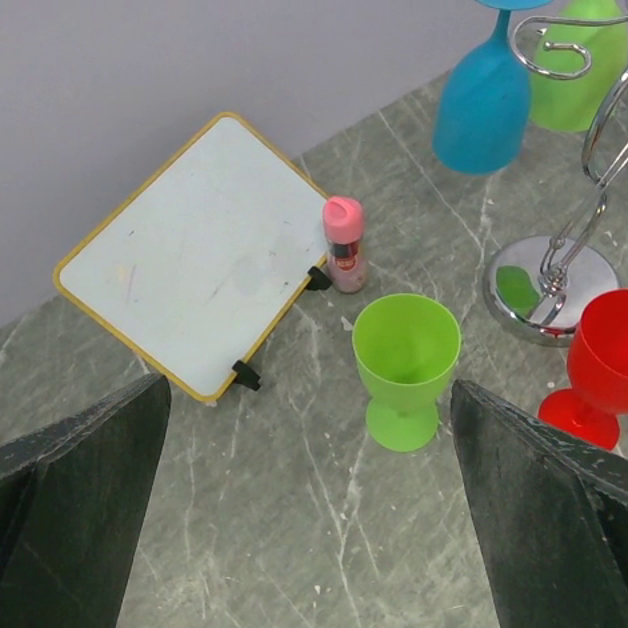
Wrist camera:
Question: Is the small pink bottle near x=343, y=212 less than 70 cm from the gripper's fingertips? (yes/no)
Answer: yes

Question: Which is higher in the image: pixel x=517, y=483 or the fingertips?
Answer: the fingertips

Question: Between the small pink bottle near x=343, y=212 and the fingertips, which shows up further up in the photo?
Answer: the small pink bottle near x=343, y=212

